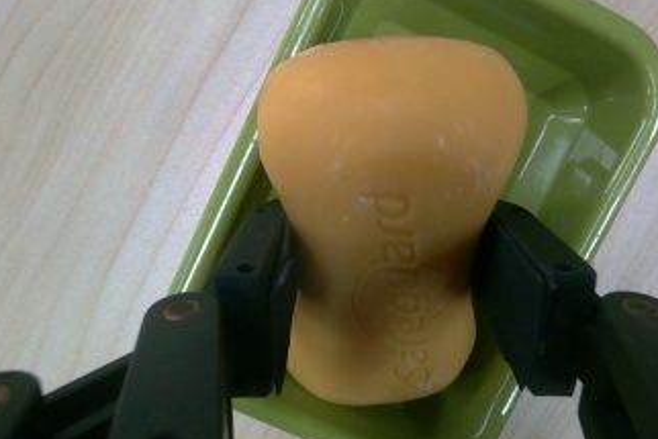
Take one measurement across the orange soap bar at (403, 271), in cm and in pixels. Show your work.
True span ≈ 7.3 cm
Endpoints: (386, 40), (413, 396)
Span in pixels = √((413 - 386)² + (396 - 40)²) = 357 px
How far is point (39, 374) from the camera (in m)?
0.145
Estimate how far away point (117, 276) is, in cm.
14.3
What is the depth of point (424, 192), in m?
0.075
